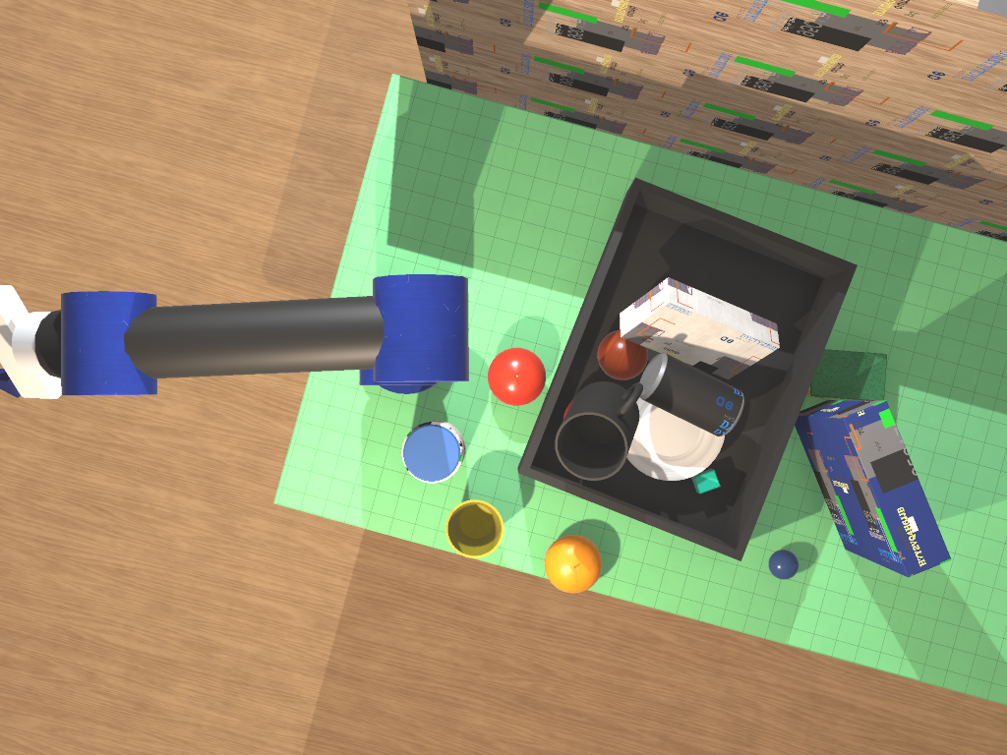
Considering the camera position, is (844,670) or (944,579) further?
(844,670)

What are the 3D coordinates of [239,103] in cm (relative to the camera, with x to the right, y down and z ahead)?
(-54.1, -56.1, 264.8)

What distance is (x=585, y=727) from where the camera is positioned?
2.628 m

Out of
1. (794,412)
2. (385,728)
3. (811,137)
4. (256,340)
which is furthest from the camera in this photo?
(385,728)

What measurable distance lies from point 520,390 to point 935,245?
23.56 inches

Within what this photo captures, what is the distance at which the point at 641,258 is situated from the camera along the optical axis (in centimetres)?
174.2

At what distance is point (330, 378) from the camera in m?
1.743

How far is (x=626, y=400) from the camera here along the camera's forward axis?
1.611 metres

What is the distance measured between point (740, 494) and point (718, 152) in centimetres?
68.6

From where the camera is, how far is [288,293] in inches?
104.02

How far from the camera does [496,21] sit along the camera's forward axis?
1.749m

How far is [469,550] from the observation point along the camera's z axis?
166.5 cm

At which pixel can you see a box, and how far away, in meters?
[871, 485], 1.468 meters

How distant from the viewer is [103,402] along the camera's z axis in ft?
8.658

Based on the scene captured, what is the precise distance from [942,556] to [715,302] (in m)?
0.407

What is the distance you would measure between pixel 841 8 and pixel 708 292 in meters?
0.477

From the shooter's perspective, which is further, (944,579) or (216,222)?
(216,222)

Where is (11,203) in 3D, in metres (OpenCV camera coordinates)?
(-1.007, -0.355, 2.645)
